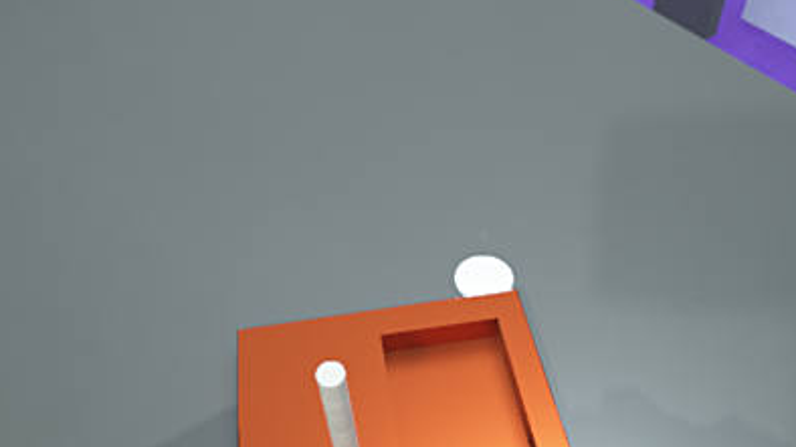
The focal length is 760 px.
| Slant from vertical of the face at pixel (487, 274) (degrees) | 90 |
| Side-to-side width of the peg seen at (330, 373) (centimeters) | 0.7 |
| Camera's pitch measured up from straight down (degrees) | 42 |
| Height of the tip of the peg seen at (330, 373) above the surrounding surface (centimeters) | 6.1 |
